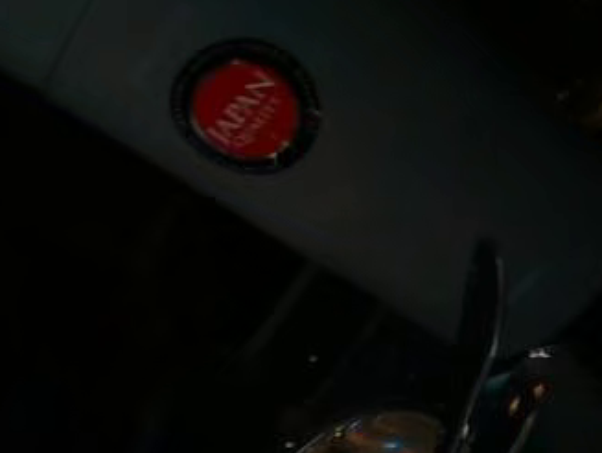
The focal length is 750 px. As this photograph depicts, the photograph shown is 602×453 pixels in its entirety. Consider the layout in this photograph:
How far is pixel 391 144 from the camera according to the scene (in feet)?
0.813

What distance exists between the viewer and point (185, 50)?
0.226 metres

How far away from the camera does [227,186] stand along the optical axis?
24.9cm

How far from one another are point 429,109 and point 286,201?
2.25 inches

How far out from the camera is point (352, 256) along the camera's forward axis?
0.267 meters

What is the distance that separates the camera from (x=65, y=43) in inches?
8.85

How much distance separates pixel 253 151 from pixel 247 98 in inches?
0.66

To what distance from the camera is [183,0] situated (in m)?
0.223

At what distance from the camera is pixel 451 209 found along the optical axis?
10.20 inches

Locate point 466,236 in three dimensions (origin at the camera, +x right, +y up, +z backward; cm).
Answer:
(5.9, -0.4, -26.3)

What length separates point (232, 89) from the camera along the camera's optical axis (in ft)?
0.762

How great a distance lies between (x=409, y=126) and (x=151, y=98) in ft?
0.273

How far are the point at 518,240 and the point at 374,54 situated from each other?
86mm

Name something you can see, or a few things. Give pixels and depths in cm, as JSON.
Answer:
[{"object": "grey canister", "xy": [242, 109], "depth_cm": 23.4}]

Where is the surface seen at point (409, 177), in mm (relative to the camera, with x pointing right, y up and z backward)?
(37, 17, -252)
